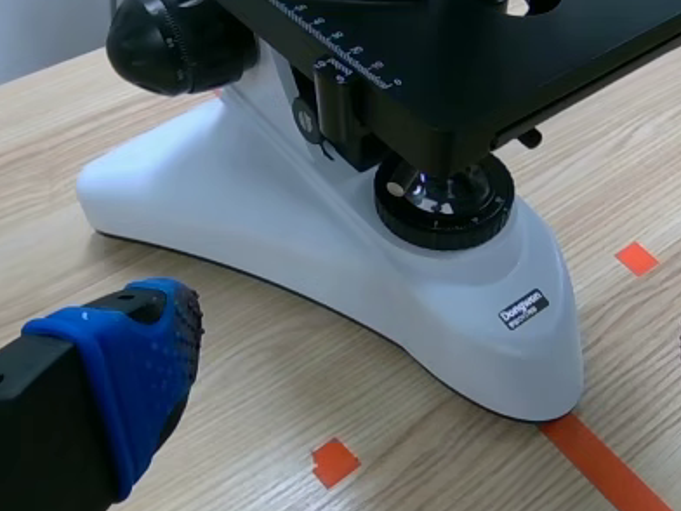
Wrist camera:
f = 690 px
Does the camera see the point at <626, 87> at a greater distance than the microscope seen at <400, 183>? True or false?
Answer:
true
If you measured from the camera, would the point at <329, 364> or the point at <165, 23> be closer?
Answer:
the point at <165, 23>
Compare the depth of the point at <584, 226> and the point at <457, 280>; which is closer to the camera?
Answer:
the point at <457, 280>
Give the depth of the point at <494, 287> relative to the camera.
Answer:
30.5 cm
